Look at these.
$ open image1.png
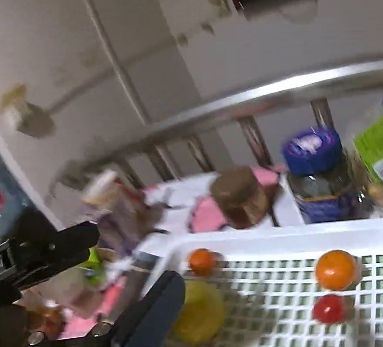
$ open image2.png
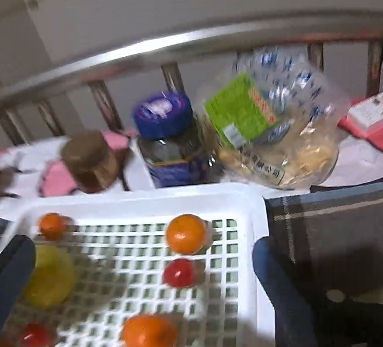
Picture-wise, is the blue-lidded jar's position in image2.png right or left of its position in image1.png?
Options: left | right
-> left
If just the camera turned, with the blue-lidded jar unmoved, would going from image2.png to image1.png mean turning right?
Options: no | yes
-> no
